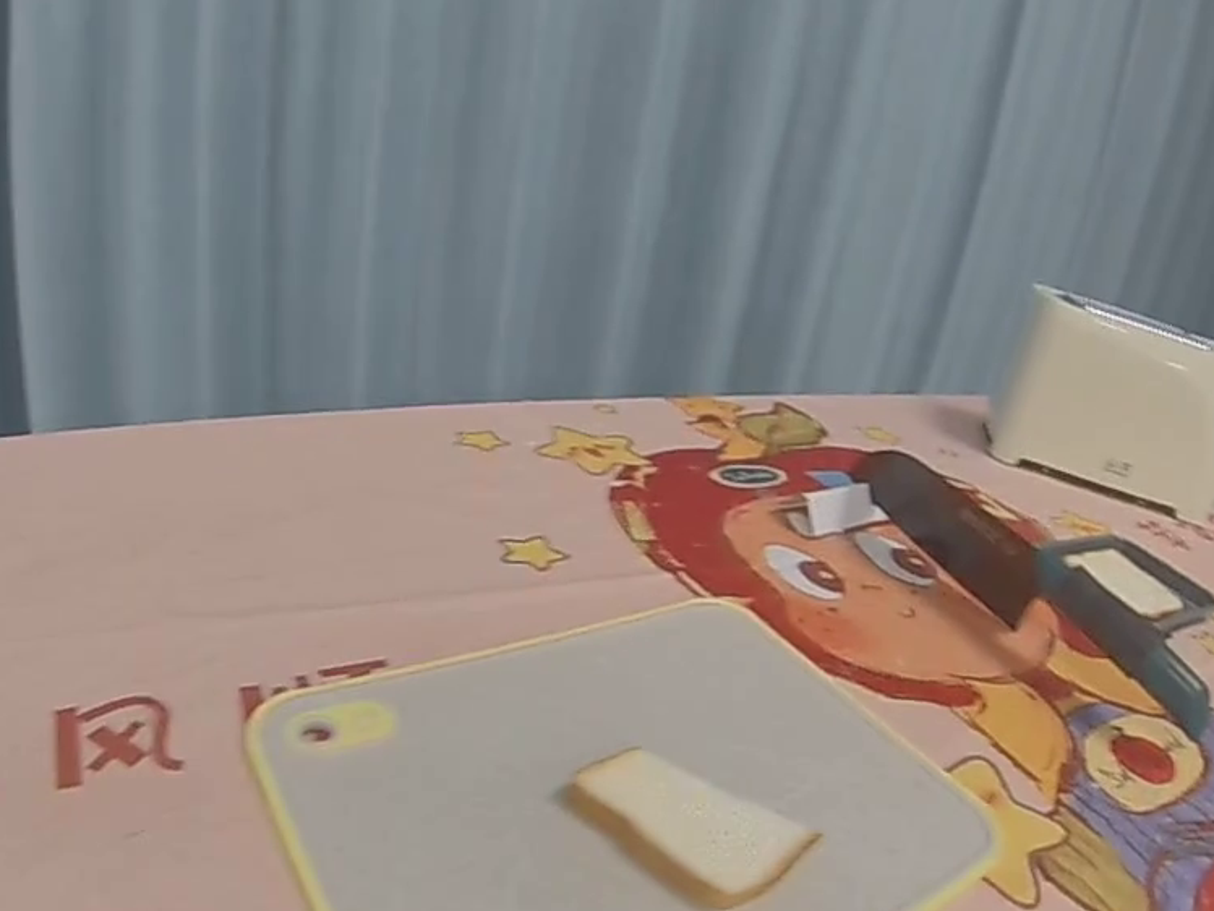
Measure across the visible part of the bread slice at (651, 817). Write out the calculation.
Physical span ~ 8.0 cm
Opposite edges: (572, 780), (779, 877)
Apparent span = sqrt((779 - 572)**2 + (877 - 780)**2) = 229 px
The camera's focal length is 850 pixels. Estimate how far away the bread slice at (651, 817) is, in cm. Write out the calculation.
Depth = focal length * physical span / apparent span = 850 * 8.0 / 229 = 29.7 cm
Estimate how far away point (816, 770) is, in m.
0.333
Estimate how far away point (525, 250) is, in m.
1.132
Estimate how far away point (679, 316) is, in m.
1.311
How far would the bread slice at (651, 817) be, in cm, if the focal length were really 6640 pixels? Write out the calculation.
Depth = focal length * physical span / apparent span = 6640 * 8.0 / 229 = 232.0 cm
